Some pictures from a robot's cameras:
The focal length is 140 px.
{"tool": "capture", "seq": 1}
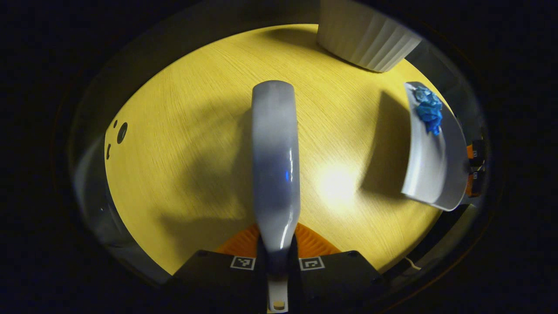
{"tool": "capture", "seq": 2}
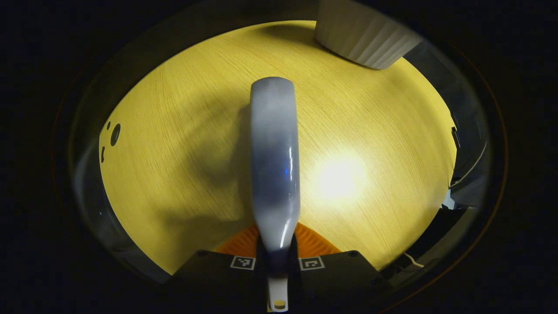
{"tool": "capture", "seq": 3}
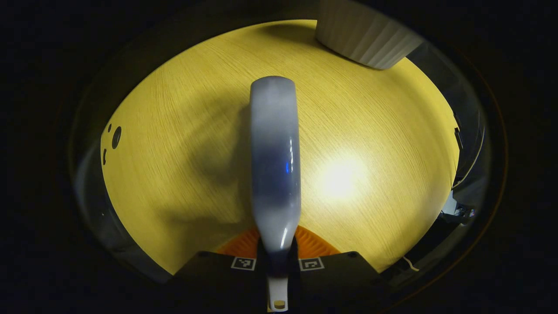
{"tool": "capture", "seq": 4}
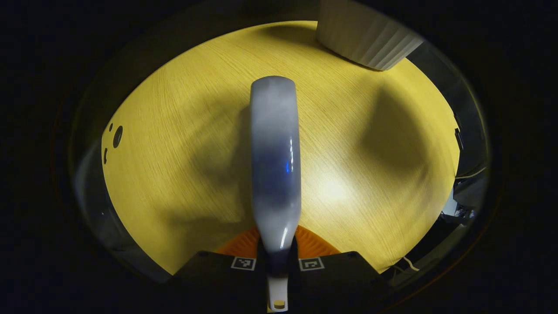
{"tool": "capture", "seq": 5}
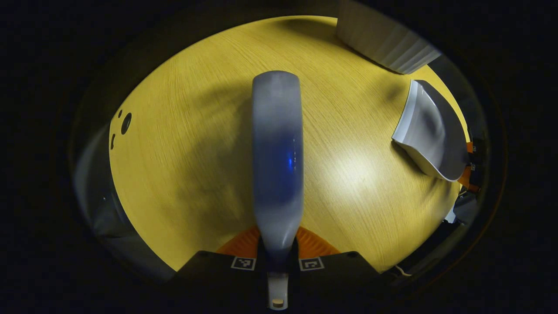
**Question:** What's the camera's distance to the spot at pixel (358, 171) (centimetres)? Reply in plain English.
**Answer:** Looking through the camera, the spot at pixel (358, 171) is about 12.8 centimeters away.

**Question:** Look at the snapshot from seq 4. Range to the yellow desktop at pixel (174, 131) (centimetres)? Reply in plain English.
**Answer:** The camera sees the yellow desktop at pixel (174, 131) at a depth of 13.4 centimeters.

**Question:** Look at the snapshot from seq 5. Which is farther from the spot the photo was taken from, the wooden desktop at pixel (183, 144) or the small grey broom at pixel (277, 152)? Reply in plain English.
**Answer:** Comparing how far the wooden desktop at pixel (183, 144) and the small grey broom at pixel (277, 152) are from the camera, the farther is the wooden desktop.

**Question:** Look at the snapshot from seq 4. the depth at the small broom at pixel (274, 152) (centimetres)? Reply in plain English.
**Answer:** From where the picture was taken, the small broom at pixel (274, 152) is about 9.4 centimeters away.

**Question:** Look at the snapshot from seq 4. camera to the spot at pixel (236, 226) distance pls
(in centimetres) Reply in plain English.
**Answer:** The camera is separated from the spot at pixel (236, 226) by 12.9 centimeters.

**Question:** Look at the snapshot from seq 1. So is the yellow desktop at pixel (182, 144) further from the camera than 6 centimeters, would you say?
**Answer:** Yes.

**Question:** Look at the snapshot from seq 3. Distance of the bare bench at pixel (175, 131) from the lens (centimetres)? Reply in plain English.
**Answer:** Looking through the camera, the bare bench at pixel (175, 131) is about 13.2 centimeters away.

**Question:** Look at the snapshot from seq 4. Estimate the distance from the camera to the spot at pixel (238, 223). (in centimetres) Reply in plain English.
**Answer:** The photo places the spot at pixel (238, 223) at a depth of 13.0 centimeters.

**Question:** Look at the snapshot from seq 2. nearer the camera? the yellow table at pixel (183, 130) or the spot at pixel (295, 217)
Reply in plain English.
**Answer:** Of the two, the yellow table at pixel (183, 130) and the spot at pixel (295, 217), the one nearest the camera is the spot at pixel (295, 217).

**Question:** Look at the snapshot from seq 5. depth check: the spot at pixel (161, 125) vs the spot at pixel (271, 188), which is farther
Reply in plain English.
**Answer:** Of the spot at pixel (161, 125) and the spot at pixel (271, 188), the camera is farther from the spot at pixel (161, 125).

